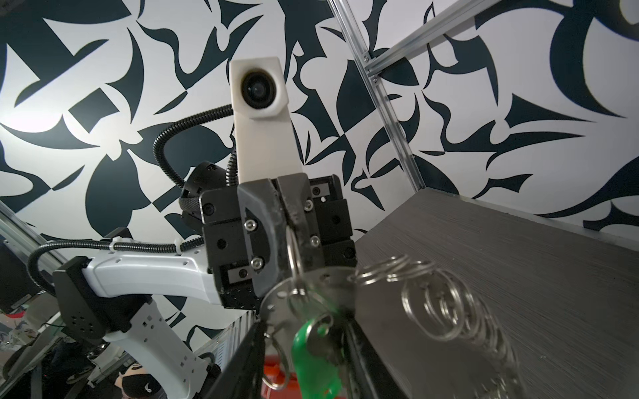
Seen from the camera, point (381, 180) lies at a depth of 80 centimetres.
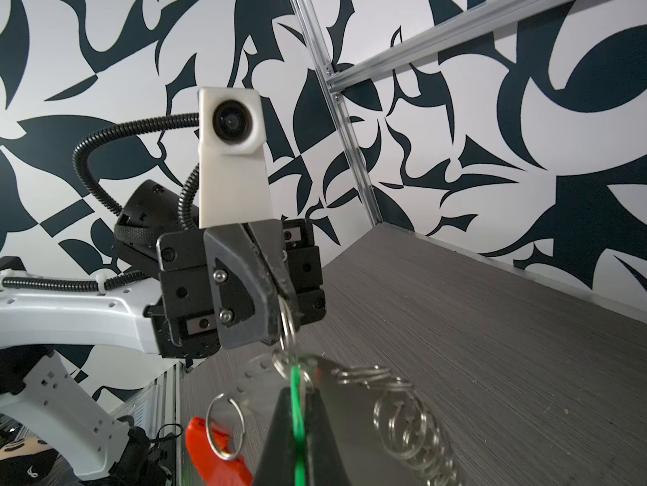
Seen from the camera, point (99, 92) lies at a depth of 52 centimetres.
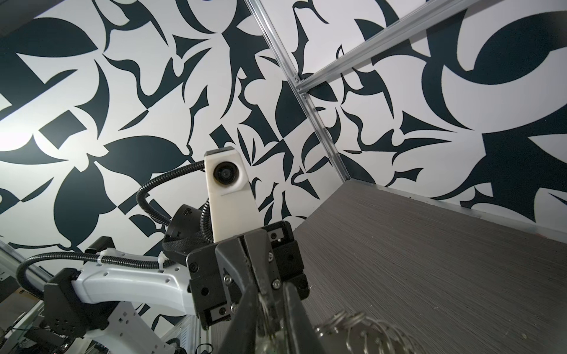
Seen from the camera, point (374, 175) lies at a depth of 72 centimetres.
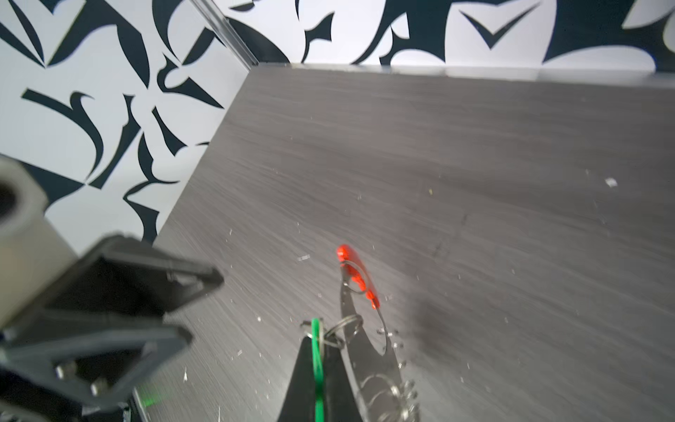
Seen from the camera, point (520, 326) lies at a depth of 23 centimetres.
